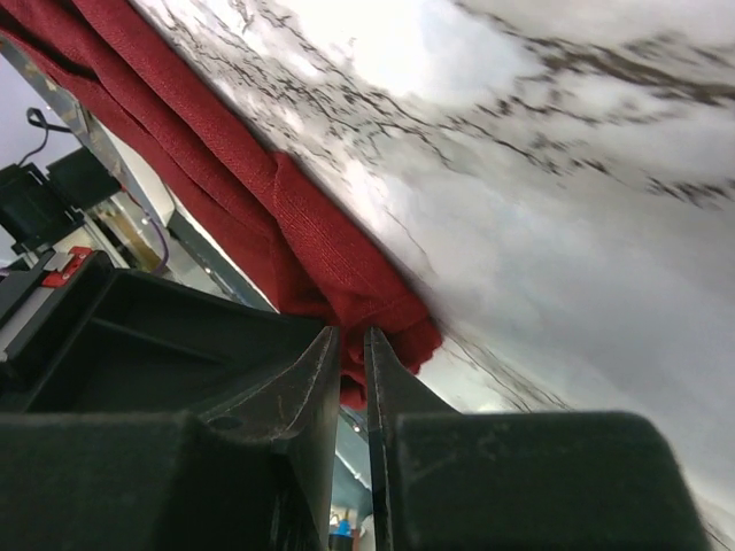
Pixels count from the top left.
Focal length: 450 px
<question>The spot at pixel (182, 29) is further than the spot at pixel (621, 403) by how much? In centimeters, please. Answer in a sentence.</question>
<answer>In this image, the spot at pixel (182, 29) is behind the spot at pixel (621, 403) by roughly 5.0 centimeters.</answer>
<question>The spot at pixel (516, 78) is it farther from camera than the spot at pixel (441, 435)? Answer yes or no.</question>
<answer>Yes.</answer>
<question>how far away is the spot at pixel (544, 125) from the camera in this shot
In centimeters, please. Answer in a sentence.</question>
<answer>The camera sees the spot at pixel (544, 125) at a depth of 7.5 centimeters.</answer>
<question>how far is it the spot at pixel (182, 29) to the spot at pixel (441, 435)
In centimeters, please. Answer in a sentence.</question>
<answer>In the real scene, the spot at pixel (182, 29) and the spot at pixel (441, 435) are separated by 17.4 centimeters, point to point.</answer>
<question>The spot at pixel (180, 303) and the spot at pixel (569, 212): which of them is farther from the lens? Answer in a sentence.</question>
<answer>Of the spot at pixel (180, 303) and the spot at pixel (569, 212), the one farther from the camera is the spot at pixel (180, 303).</answer>
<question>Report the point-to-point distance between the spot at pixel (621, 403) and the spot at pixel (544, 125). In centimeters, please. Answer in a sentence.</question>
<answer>The Euclidean distance from the spot at pixel (621, 403) to the spot at pixel (544, 125) measures 7.2 centimeters.</answer>
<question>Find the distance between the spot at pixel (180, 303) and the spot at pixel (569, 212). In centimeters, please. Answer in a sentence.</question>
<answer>The vector from the spot at pixel (180, 303) to the spot at pixel (569, 212) has a length of 14.2 centimeters.</answer>
